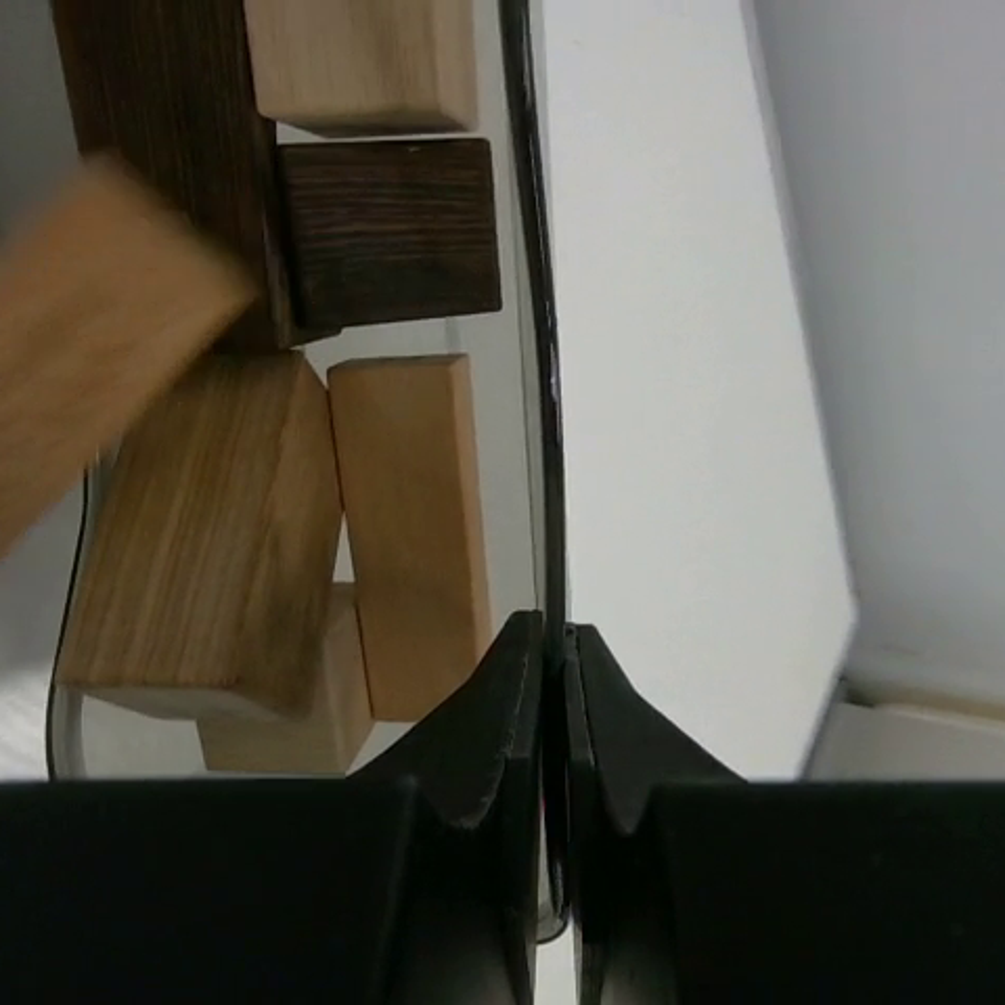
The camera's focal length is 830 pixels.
Is the 1 cm opening of the gripper too small for the dark brown curved block at pixel (390, 241)? (Y/N) -> Y.
which way does the thin tan block at pixel (101, 302) need to move to get to the dark brown curved block at pixel (390, 241)? left or right? -> right
